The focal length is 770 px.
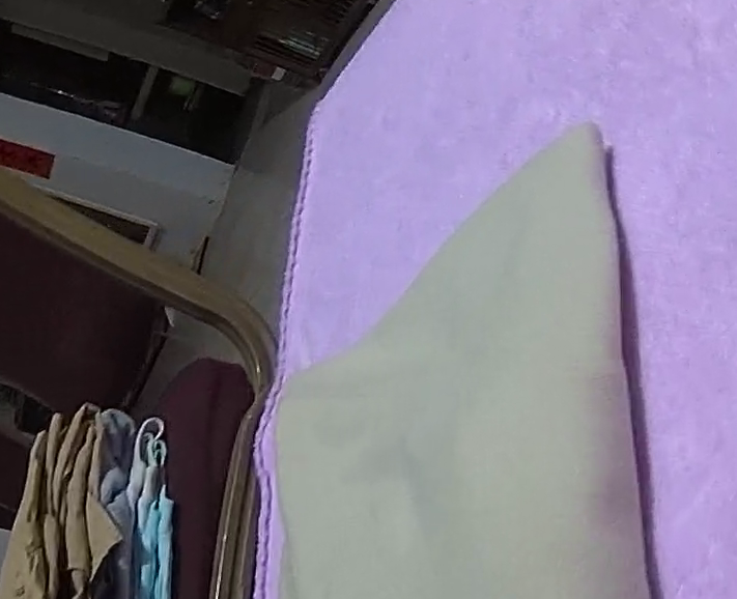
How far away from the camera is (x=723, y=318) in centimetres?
16.5

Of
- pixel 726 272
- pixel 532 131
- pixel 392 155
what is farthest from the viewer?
pixel 392 155

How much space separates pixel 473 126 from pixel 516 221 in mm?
106

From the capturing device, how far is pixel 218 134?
4.175m

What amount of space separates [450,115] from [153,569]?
0.327 metres

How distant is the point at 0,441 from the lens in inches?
95.62

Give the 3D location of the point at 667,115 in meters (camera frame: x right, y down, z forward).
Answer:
(0.085, -0.057, 0.212)

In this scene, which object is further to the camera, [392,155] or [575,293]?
[392,155]

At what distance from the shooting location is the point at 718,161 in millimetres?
184

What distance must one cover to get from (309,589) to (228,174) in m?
3.752

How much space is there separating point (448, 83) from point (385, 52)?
0.156 meters

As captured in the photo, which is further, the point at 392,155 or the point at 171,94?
the point at 171,94

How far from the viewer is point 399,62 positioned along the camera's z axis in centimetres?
48.6

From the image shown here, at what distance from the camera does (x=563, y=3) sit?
30.6cm

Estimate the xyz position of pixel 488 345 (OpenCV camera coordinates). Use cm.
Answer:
(3.6, 1.4, 22.9)

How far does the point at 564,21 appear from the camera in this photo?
29.7 cm

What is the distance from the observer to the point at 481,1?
15.48 inches

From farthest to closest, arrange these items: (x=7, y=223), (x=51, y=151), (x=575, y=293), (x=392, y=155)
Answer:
(x=51, y=151)
(x=7, y=223)
(x=392, y=155)
(x=575, y=293)

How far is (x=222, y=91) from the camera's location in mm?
4195

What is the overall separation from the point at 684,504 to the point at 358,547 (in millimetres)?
123

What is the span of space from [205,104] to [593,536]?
14.299 feet

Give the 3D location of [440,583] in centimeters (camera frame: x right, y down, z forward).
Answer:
(1.8, 7.7, 20.0)
